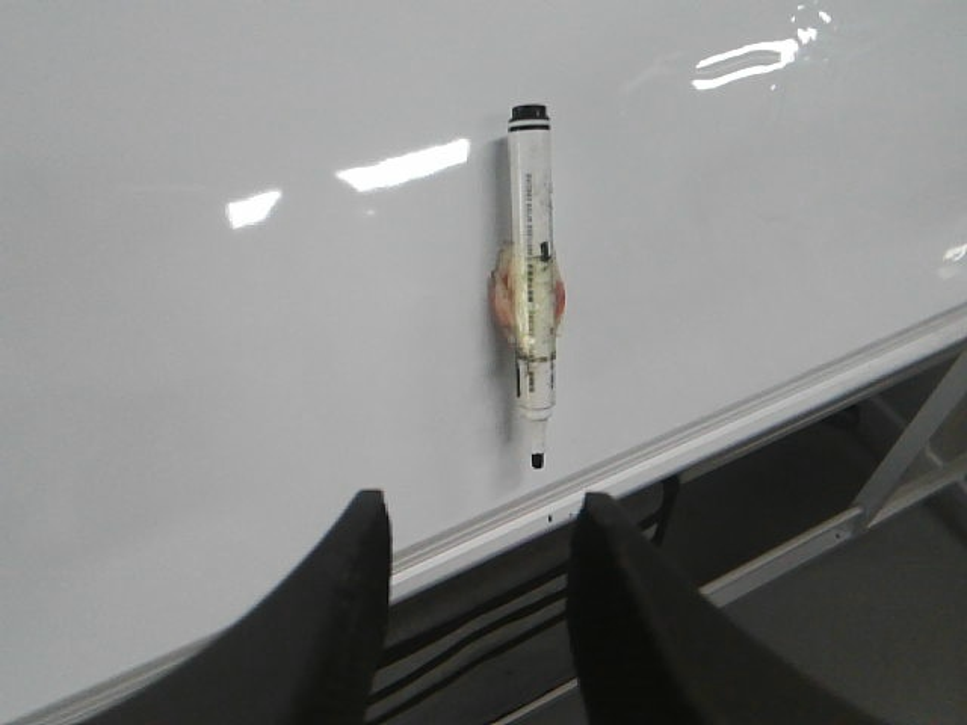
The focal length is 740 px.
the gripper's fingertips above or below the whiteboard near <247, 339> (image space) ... Below.
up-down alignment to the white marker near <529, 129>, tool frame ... Up 4.6 cm.
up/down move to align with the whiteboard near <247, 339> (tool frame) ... Down 2.3 cm.
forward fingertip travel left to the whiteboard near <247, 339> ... 15.2 cm.
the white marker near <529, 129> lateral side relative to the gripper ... Right.
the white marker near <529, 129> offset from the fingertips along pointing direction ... 18.2 cm.
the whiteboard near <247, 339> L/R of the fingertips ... Left.
